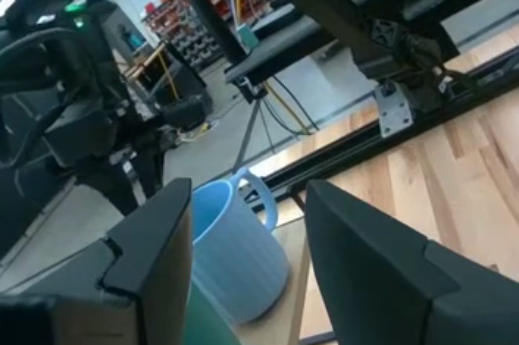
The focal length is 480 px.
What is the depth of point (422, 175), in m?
0.62
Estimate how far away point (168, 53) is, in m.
5.23
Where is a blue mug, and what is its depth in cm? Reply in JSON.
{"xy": [240, 260], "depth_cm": 35.6}
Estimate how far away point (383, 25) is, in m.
0.65
